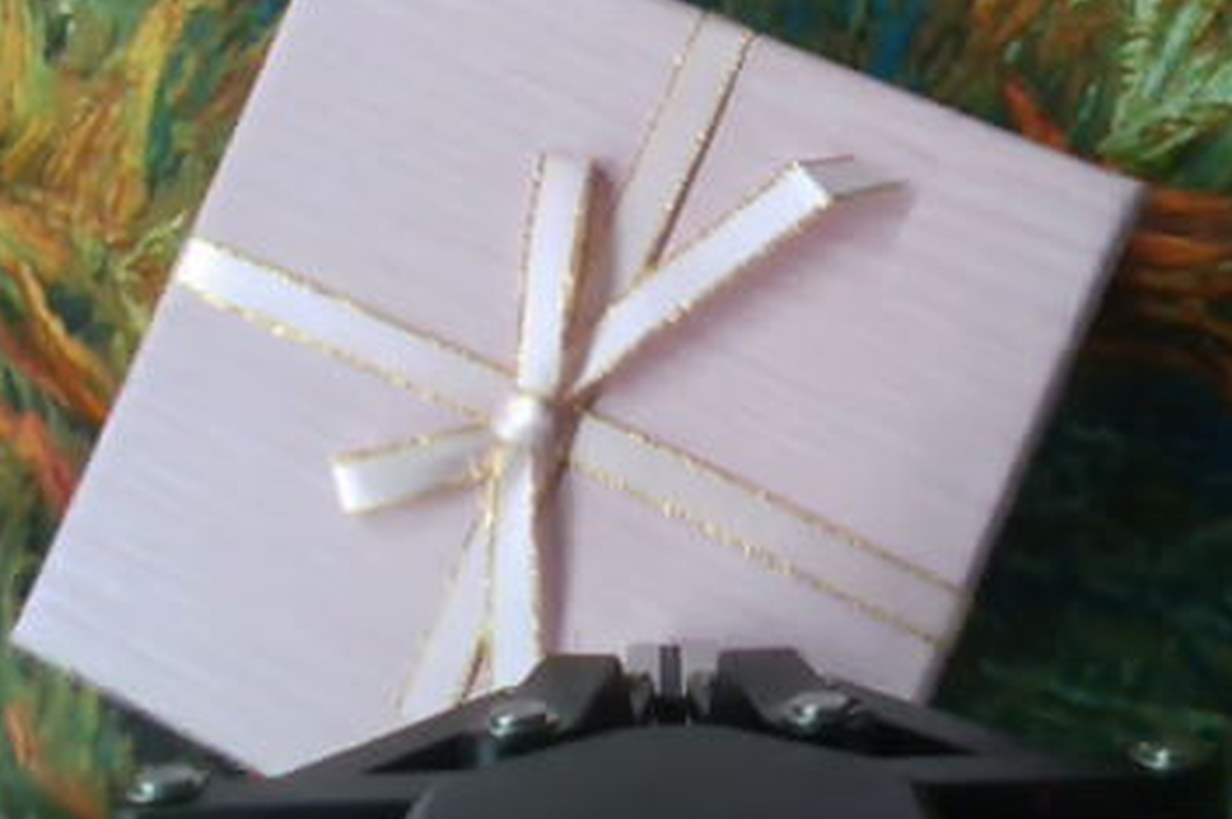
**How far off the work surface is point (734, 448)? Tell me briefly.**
Its height is 6.8 centimeters.

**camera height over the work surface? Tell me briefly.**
The camera is at 33.8 centimeters.

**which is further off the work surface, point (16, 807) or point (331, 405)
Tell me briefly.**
Point (331, 405) is higher.

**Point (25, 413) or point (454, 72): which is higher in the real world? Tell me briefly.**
Point (454, 72) is higher.

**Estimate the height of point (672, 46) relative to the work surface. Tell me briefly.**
It's 7.0 centimeters up.

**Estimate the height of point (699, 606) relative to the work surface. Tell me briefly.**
It's 6.7 centimeters up.

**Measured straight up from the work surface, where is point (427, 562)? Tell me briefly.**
Its height is 7.6 centimeters.

